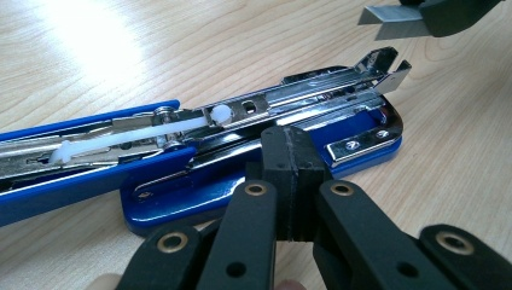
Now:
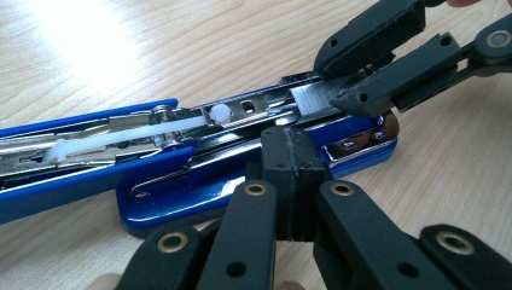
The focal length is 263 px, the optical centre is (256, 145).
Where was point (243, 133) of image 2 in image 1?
[245, 133]
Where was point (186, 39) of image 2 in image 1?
[190, 41]
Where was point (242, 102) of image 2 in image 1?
[243, 102]
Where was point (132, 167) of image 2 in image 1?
[134, 167]
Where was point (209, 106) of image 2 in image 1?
[210, 107]
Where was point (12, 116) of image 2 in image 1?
[22, 119]
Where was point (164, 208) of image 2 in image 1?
[167, 208]
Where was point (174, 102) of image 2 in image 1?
[176, 103]
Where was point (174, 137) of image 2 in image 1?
[176, 137]
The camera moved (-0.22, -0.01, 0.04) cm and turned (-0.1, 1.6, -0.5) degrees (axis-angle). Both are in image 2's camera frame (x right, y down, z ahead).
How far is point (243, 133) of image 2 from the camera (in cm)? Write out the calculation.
Match in image 1: (245, 133)
Lens distortion: small
With the camera's turn undone = (245, 133) rotated by (0.1, -1.6, 0.5) degrees = (238, 132)
Parallax in x = 238 - 243 = -5 px, too small to triangulate
Estimated depth: about 10.1 cm
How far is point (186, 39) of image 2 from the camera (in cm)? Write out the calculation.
Match in image 1: (190, 41)
Lens distortion: small
With the camera's turn undone = (190, 41) rotated by (0.1, -1.6, 0.5) degrees = (183, 39)
Parallax in x = 183 - 186 = -3 px, too small to triangulate
Estimated depth: about 17.1 cm
